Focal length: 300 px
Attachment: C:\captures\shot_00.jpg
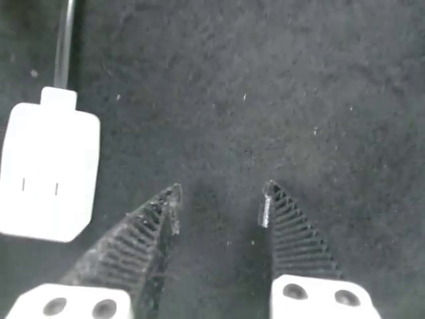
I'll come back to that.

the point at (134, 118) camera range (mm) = 130
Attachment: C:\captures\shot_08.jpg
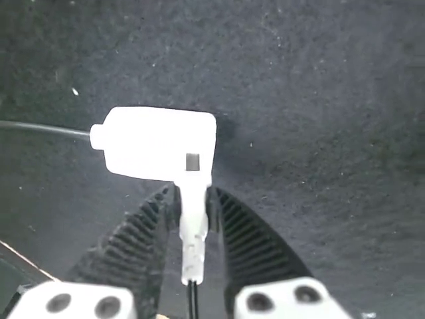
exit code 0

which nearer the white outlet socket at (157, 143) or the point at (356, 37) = point at (356, 37)
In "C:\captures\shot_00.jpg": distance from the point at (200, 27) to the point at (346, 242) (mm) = 117
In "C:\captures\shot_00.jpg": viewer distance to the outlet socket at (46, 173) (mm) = 110
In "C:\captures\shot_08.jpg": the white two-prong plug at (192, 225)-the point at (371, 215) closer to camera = white two-prong plug at (192, 225)
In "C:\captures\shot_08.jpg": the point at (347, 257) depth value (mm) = 186
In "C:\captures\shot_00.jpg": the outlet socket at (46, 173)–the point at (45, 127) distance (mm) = 17
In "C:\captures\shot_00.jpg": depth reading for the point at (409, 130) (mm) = 136
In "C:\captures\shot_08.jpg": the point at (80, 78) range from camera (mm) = 135
